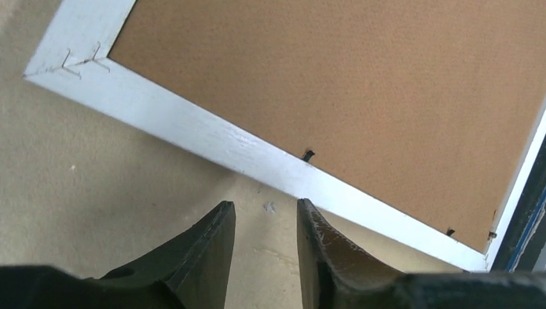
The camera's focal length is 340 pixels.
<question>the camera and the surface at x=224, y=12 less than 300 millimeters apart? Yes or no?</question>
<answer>Yes.</answer>
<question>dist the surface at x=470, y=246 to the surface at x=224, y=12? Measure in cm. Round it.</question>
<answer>27 centimeters.</answer>
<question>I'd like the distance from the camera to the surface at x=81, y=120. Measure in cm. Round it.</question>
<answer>14 centimeters.</answer>
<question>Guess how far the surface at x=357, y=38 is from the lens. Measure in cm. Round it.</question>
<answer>18 centimeters.</answer>
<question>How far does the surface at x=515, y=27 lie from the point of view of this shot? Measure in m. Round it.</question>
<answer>0.25 meters.</answer>
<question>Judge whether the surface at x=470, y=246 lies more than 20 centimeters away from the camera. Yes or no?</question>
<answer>Yes.</answer>
